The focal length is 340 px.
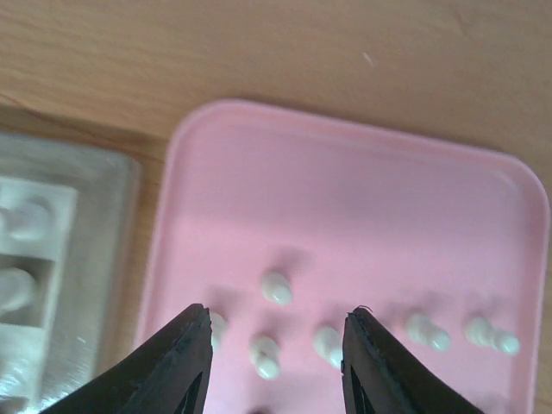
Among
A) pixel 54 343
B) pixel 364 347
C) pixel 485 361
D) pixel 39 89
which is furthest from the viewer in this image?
pixel 485 361

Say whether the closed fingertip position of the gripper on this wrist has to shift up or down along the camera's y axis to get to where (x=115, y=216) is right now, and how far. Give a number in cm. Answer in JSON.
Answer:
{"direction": "up", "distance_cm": 2.9}

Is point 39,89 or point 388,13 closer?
point 39,89

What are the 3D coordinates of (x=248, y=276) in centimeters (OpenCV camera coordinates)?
(-1.5, 3.8, 18.5)

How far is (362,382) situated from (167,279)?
0.415 feet

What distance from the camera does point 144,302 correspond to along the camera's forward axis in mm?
166

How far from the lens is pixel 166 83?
0.614ft

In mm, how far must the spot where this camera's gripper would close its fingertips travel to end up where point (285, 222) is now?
97

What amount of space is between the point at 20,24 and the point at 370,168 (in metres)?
0.206

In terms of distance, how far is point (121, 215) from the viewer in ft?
0.517

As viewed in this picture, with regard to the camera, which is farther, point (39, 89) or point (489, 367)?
point (489, 367)

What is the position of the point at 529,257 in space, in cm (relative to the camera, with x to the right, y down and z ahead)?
(15.3, 3.1, 20.2)

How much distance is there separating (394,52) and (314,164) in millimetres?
88

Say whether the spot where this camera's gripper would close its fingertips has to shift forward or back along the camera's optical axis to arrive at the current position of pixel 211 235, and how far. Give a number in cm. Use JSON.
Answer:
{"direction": "forward", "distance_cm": 8.8}

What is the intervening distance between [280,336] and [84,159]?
0.134 metres

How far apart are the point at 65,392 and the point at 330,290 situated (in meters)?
0.137

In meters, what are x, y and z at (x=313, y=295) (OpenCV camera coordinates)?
(0.021, 0.050, 0.189)

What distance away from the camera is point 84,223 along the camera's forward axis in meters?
0.155

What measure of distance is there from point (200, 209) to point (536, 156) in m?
0.214

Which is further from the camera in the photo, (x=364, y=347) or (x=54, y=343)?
(x=54, y=343)

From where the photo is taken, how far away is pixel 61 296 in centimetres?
15.2

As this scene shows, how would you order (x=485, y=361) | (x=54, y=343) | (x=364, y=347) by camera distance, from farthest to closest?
(x=485, y=361)
(x=54, y=343)
(x=364, y=347)

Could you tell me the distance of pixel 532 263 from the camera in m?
0.200

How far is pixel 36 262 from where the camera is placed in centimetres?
15.1

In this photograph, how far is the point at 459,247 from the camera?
7.95 inches

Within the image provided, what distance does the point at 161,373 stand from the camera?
61 mm

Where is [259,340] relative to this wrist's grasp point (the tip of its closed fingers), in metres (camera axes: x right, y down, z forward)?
(-0.010, 0.038, 0.086)
